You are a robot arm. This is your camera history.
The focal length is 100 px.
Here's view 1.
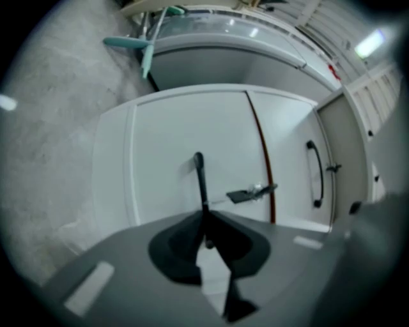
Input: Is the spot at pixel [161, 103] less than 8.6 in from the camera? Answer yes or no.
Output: yes
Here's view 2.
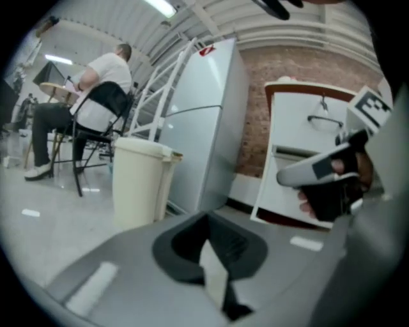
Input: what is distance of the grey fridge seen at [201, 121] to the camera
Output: 19.5 in
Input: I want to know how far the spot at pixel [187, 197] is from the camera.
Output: 19.6 in
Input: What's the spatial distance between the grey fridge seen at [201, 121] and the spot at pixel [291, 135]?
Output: 16.4 in
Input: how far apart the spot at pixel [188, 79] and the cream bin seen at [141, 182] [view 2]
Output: 33.1 in
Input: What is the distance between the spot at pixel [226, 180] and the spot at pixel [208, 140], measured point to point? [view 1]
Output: 2.0 in
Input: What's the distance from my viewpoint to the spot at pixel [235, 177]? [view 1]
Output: 4.3 in
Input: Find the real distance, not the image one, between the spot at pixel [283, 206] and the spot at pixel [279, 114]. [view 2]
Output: 11.5 in
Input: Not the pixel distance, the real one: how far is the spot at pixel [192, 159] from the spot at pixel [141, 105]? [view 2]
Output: 52.9 in
